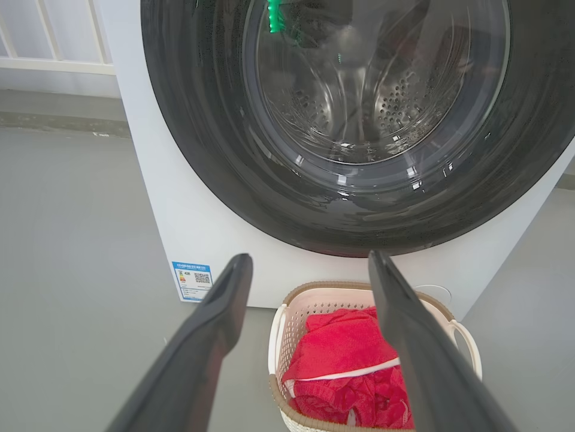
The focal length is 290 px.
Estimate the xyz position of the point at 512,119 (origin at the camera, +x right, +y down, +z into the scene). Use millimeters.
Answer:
(269, -116, 317)

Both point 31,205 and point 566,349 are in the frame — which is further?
point 31,205

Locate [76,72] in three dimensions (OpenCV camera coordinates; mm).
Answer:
(-881, -600, 1279)

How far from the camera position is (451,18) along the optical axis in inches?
11.99

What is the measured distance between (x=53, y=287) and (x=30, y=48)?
1095 mm

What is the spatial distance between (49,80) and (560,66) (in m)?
1.74

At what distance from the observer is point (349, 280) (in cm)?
54.2

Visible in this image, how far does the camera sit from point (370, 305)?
1.744ft

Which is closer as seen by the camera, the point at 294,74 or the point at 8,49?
the point at 294,74

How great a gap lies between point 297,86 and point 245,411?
0.51 metres

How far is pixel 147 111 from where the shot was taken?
392 mm

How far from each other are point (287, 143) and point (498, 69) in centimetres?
28.2

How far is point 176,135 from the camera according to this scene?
37.4cm

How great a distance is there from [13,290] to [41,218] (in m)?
0.26

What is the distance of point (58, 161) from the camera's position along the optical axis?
43.58 inches

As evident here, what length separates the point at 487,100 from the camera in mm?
343

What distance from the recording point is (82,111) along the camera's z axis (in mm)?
1238

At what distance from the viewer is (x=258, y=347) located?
577 millimetres

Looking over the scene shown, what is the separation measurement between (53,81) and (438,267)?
65.52 inches

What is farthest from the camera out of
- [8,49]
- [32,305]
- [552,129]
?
[8,49]

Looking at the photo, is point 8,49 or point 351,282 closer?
point 351,282

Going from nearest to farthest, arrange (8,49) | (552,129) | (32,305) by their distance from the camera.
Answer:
(552,129)
(32,305)
(8,49)

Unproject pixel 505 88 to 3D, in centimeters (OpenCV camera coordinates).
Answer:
(25.7, -15.1, 31.2)
